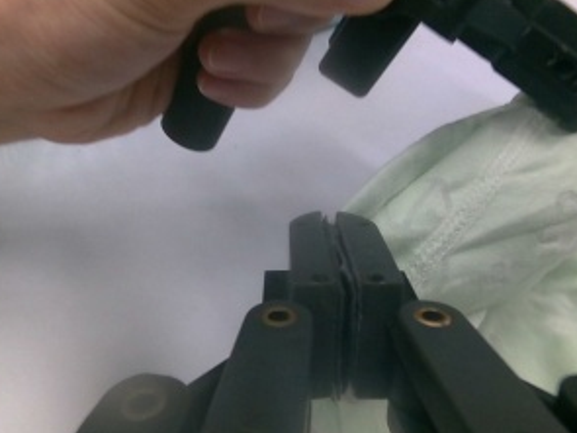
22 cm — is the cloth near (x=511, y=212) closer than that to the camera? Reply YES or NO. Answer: YES.
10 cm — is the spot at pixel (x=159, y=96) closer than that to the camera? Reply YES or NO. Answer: NO.
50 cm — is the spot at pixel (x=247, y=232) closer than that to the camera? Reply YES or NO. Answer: YES.
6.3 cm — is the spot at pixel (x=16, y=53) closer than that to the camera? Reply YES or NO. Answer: NO.
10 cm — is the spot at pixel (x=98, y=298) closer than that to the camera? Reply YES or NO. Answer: NO.
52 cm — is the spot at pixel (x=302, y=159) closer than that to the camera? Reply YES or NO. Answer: YES.
